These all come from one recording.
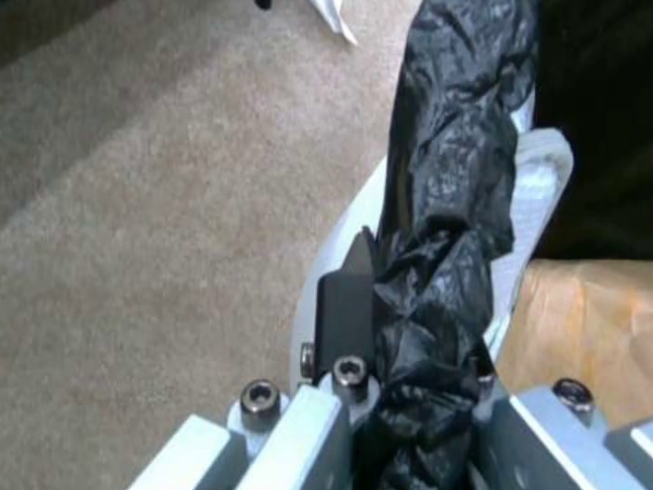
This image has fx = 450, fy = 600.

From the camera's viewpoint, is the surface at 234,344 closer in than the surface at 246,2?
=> Yes
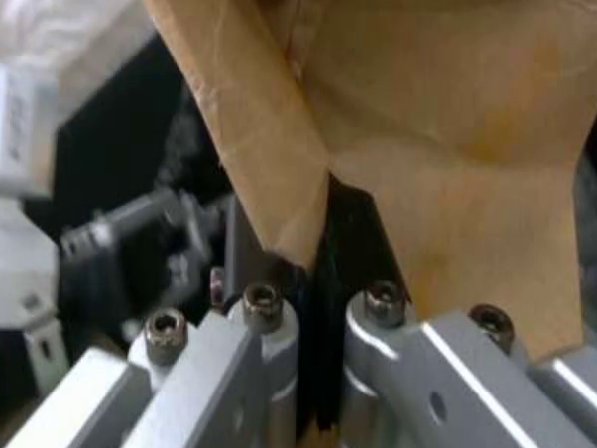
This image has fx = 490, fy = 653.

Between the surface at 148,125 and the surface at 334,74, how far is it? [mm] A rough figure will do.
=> 449 millimetres
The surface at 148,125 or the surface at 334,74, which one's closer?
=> The surface at 334,74
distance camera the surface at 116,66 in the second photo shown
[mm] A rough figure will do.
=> 523 millimetres
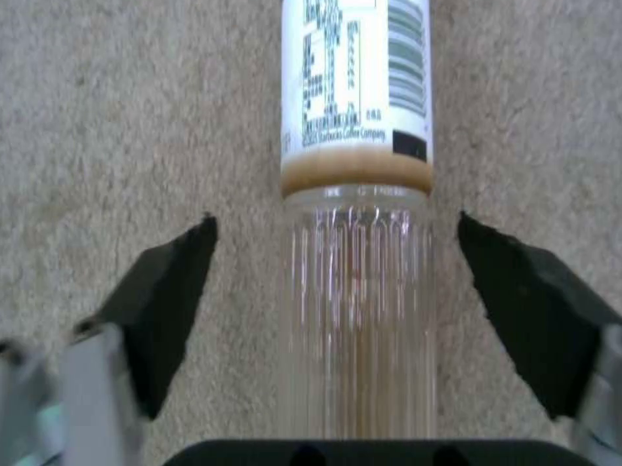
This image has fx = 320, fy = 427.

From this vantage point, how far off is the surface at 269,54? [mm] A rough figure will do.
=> 140 millimetres
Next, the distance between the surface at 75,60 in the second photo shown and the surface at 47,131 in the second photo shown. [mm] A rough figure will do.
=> 321 millimetres
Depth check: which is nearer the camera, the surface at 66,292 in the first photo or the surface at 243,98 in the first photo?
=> The surface at 66,292 in the first photo
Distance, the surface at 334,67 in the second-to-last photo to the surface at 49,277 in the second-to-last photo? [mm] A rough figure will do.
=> 136 millimetres
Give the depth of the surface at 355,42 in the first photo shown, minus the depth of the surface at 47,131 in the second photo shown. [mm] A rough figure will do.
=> 529 millimetres
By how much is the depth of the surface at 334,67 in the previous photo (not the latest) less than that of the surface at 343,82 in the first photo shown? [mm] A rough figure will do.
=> 538 millimetres
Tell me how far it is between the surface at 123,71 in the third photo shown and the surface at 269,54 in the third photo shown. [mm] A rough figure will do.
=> 70 millimetres
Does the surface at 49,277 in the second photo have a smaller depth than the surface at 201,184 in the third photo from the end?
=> Yes
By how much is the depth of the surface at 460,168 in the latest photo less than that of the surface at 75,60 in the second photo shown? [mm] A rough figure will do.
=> 363 millimetres
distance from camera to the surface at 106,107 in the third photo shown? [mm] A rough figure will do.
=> 148 millimetres
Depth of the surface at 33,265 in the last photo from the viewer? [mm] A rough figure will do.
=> 149 millimetres
